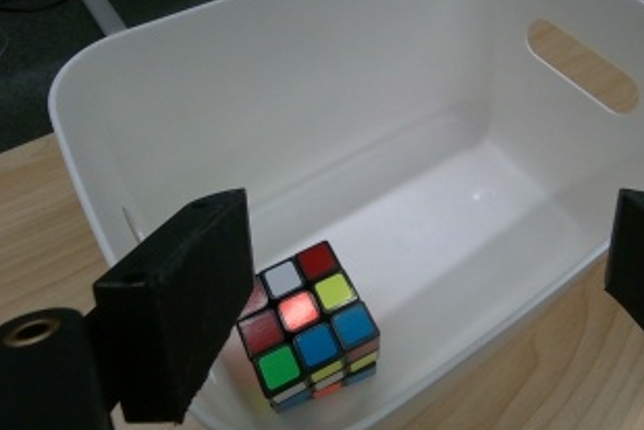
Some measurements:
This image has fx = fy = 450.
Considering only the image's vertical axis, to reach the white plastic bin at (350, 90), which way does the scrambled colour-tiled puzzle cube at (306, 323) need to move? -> up
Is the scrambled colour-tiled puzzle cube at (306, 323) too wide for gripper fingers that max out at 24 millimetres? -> yes
